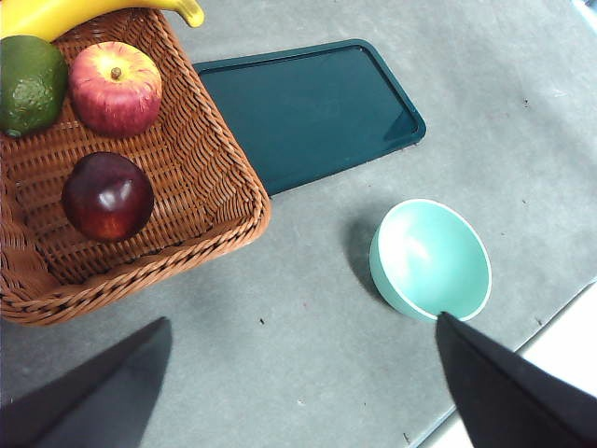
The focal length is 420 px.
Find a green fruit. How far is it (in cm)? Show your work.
Pixel: (34, 81)
Edges: (34, 36), (34, 130)
Size in pixels = 130 - 36 = 94 px
Actual size ≈ 7.2 cm
Distance = focal length × actual size / size in pixels = 420 × 7.2 / 94 = 32.2 cm
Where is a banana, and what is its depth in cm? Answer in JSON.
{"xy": [47, 19], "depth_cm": 34.1}
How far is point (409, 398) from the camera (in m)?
0.38
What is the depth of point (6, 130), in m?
0.32
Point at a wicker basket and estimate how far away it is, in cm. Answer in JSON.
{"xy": [61, 275], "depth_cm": 31.8}
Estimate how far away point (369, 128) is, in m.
0.51
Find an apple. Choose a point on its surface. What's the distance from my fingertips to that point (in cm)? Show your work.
Where the fingertips would meet: pixel (309, 326), depth ≈ 12.3 cm
Apple: pixel (115, 79), depth ≈ 32.6 cm
Ahead = object depth - fingertip depth = 32.6 - 12.3 = 20.3 cm
Right of the fingertips ≈ -14.6 cm
Down from the fingertips ≈ -14.0 cm
Total distance = √(ahead² + right² + down²) = √(20.3² + (-14.6)² + (-14.0)²) = 28.7 cm
